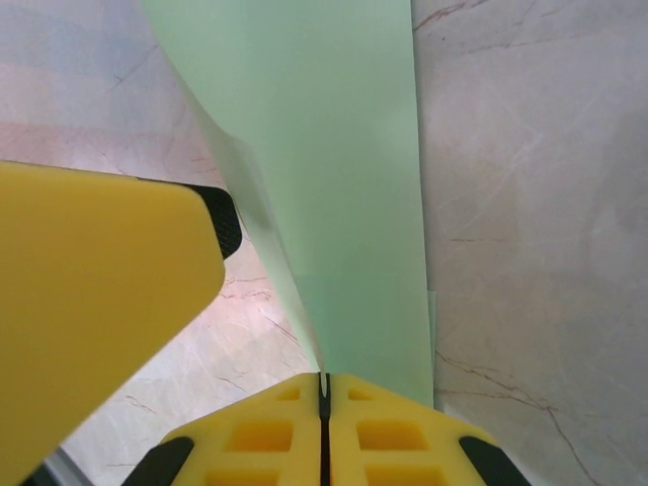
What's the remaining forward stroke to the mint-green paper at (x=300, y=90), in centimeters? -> The mint-green paper at (x=300, y=90) is 4.9 centimeters ahead.
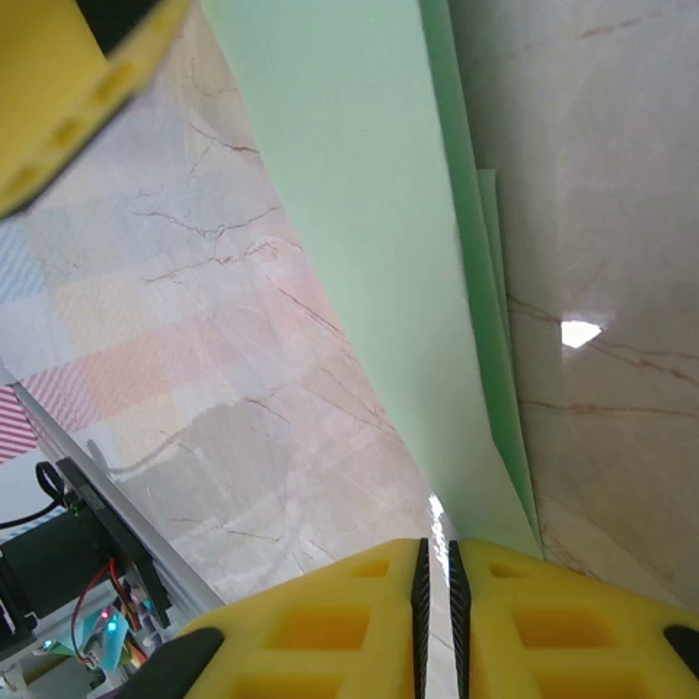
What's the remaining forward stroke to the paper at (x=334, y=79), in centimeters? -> The paper at (x=334, y=79) is 1.0 centimeters ahead.
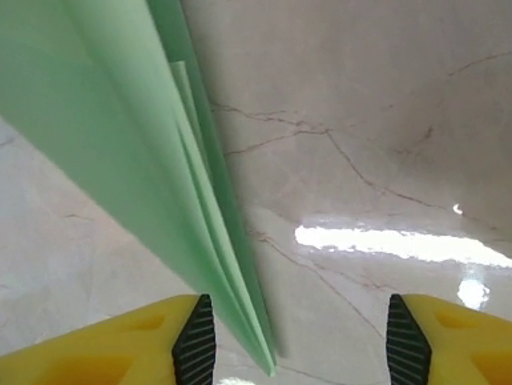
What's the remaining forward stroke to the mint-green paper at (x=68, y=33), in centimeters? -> The mint-green paper at (x=68, y=33) is 7.4 centimeters ahead.
